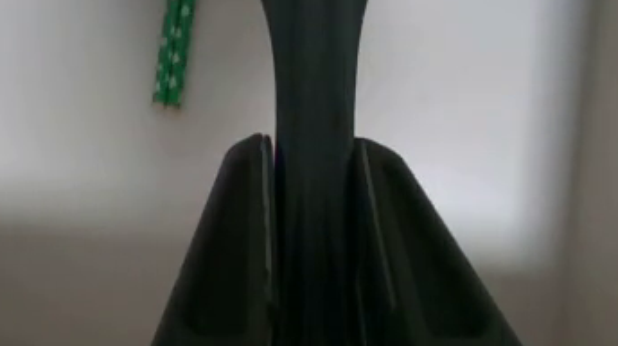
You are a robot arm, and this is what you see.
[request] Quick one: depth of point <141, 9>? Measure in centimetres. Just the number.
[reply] 29.6
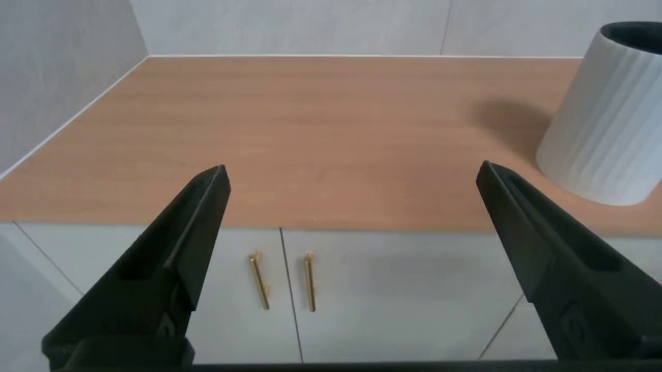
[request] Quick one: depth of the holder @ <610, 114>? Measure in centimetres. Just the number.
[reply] 40.8
